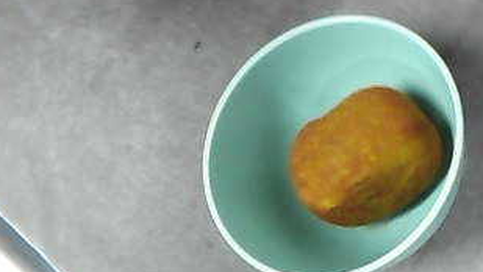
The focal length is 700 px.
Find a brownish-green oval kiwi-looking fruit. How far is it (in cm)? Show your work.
Location: (369, 157)
Edges: (302, 201), (427, 118)
Size in pixels = √((427 − 302)² + (201 − 118)²) = 150 px
Physical size ≈ 6.7 cm
Distance from the camera = focal length × physical size / size in pixels = 700 × 6.7 / 150 = 31.3 cm
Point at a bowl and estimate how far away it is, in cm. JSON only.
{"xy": [335, 55], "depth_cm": 33.3}
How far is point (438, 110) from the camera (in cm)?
32.2
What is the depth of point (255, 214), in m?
0.332
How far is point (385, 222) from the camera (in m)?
0.335
